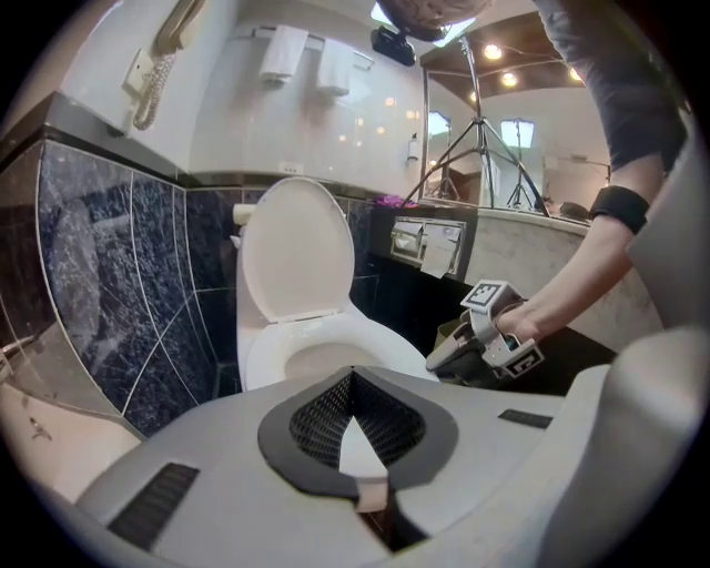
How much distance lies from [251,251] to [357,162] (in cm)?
63.5

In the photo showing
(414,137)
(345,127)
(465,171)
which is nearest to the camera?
(345,127)

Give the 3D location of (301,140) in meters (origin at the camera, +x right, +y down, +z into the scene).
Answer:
(-0.206, -0.584, 0.555)

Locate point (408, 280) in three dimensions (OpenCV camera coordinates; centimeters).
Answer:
(39.0, -1.3, 110.7)

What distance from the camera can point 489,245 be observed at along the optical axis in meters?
0.379

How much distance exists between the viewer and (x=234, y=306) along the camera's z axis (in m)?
0.657

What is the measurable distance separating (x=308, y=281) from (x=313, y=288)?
2.9 cm

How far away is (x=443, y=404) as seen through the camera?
52mm

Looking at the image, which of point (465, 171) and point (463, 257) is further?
point (465, 171)

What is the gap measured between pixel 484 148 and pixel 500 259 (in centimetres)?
45.3

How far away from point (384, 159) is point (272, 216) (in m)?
0.674

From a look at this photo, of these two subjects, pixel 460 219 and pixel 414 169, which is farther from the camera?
pixel 414 169

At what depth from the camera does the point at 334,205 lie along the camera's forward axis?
52.6 cm

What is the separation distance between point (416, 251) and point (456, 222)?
18.2cm

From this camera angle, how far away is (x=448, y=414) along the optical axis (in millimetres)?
46

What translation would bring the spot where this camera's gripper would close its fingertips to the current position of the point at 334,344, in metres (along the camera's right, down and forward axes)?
(-0.056, 0.124, 0.349)

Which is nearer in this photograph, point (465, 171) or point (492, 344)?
point (492, 344)

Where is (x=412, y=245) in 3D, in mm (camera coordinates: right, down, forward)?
(233, -140, 616)

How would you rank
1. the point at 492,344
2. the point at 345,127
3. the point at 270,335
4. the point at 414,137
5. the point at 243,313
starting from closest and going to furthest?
the point at 492,344 → the point at 270,335 → the point at 243,313 → the point at 345,127 → the point at 414,137

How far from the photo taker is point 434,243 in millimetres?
530

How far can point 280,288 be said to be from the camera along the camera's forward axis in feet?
1.573

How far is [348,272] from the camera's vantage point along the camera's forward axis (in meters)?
0.580

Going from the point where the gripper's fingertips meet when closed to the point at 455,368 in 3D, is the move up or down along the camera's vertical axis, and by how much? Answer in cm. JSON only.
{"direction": "down", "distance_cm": 9.8}

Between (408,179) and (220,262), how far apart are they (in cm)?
104.5

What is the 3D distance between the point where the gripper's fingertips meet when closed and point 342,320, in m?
0.401

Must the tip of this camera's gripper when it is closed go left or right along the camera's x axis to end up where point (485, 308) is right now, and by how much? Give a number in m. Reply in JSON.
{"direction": "right", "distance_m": 0.191}

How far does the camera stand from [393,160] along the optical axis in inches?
30.47
